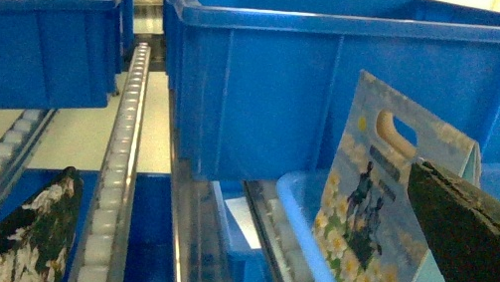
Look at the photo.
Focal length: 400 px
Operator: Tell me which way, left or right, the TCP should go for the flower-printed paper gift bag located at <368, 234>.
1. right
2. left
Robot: 1.
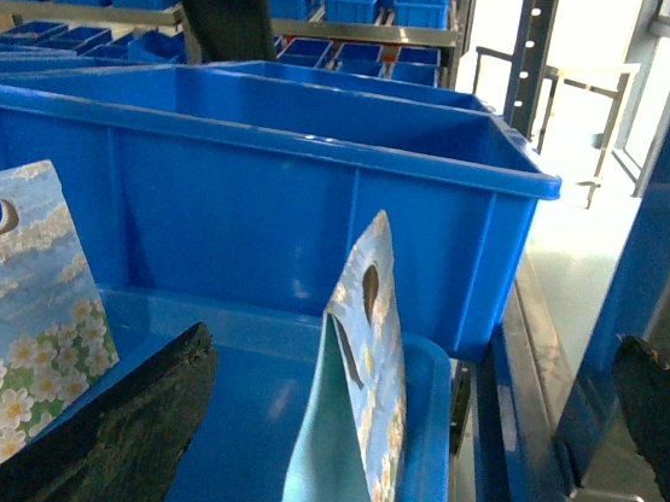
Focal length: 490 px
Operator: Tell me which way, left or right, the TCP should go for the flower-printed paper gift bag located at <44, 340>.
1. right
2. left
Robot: 2.
